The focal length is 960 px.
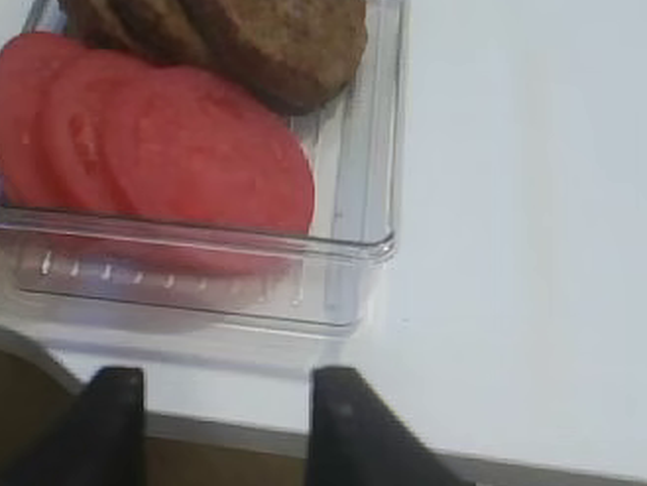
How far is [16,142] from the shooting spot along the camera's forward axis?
30.1 cm

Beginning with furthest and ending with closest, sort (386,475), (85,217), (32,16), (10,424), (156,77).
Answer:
(10,424), (32,16), (156,77), (85,217), (386,475)

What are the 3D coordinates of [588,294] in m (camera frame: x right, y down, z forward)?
(0.090, 0.017, 0.338)

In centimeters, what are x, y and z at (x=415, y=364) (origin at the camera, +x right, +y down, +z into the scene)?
(3.0, 3.9, 31.5)

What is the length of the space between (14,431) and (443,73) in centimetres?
88.9

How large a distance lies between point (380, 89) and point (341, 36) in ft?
0.106

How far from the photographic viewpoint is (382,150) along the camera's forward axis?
1.166 ft

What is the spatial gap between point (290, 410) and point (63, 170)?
103mm

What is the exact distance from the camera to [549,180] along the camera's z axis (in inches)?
14.41

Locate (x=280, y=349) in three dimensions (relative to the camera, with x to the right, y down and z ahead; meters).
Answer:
(-0.014, 0.035, 0.313)

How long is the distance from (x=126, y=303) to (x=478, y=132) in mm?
153

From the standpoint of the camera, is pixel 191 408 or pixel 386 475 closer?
pixel 386 475

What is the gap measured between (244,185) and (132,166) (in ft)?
0.125

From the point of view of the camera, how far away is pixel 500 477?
12.01 inches

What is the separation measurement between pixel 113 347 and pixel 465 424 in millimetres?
114

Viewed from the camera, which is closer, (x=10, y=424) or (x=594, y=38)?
(x=594, y=38)

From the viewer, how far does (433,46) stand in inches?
15.99

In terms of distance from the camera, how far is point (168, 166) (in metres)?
0.309

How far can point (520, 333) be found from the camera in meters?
0.326

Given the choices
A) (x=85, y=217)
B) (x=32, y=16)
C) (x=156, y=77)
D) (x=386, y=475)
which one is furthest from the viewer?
(x=32, y=16)

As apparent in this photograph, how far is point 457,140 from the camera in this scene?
0.375 m

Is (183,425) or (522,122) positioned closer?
(183,425)

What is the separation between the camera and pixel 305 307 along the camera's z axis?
32.0 cm
